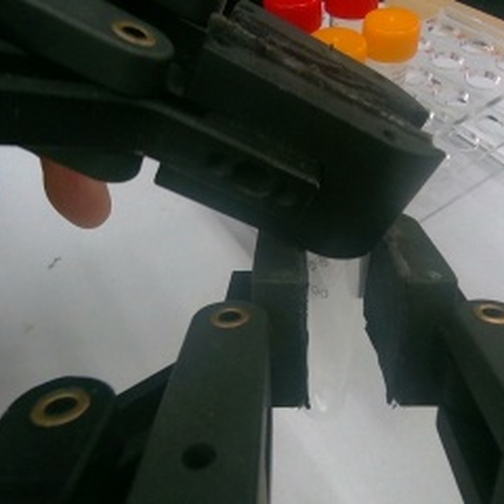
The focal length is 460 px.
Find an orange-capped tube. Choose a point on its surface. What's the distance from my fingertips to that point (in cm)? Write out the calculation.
Where the fingertips would meet: pixel (338, 278), depth ≈ 11.2 cm
Orange-capped tube: pixel (393, 22), depth ≈ 16.0 cm
Ahead = object depth − fingertip depth = 16.0 − 11.2 = 4.8 cm
Right of the fingertips ≈ 2.4 cm
Down from the fingertips ≈ -8.8 cm
Distance = √(ahead² + right² + down²) = √(4.8² + 2.4² + (-8.8)²) = 10.3 cm
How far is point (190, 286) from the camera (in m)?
0.239
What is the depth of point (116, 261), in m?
0.250
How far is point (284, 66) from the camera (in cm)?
6.4
